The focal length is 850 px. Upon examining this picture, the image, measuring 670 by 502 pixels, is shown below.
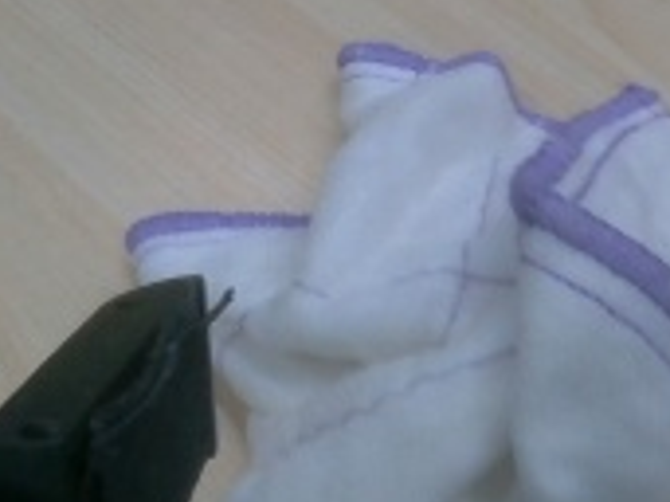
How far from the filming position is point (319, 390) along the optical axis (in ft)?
0.528

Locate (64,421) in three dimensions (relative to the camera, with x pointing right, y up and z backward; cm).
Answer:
(-2.1, -1.4, -7.0)

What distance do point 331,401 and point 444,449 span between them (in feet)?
0.081

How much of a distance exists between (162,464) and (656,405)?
7.6cm

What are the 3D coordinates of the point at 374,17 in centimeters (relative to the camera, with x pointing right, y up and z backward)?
(1.2, 6.7, -24.7)

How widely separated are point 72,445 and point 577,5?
21.6cm

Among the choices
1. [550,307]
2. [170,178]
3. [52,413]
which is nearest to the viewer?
[52,413]

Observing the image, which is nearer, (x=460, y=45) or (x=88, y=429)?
(x=88, y=429)

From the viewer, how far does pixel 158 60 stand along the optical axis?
0.806 feet

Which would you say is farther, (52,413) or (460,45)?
(460,45)

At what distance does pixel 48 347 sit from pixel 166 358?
127 millimetres

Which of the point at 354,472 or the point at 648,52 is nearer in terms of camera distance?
the point at 354,472

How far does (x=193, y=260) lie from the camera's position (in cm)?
20.0

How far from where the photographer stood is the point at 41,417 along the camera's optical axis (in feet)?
0.232

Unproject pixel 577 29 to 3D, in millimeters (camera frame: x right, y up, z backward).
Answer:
(69, 63, -239)

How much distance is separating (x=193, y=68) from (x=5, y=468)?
189 mm

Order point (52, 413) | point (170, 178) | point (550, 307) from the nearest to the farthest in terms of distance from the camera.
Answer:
1. point (52, 413)
2. point (550, 307)
3. point (170, 178)

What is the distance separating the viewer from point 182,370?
8.8 centimetres

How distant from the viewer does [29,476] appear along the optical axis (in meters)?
0.067

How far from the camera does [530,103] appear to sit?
22.5 centimetres

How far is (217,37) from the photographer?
0.249 meters

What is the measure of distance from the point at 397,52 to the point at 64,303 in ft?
0.356

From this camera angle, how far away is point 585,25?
240mm
